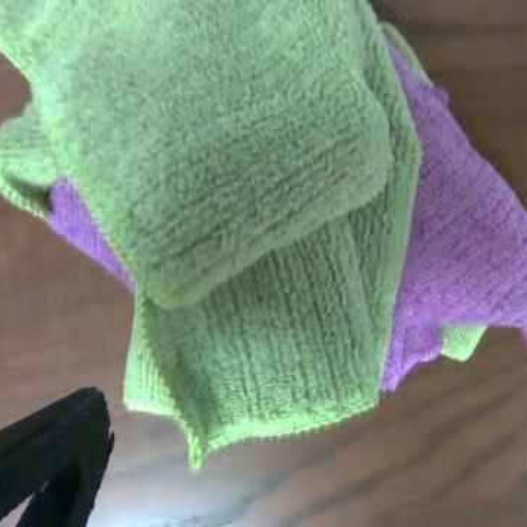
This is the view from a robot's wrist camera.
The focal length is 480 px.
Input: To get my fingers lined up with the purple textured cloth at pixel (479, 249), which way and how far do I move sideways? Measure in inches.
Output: 2.6 in right or so.
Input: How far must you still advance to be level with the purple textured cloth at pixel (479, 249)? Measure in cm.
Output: Still 11.1 cm.
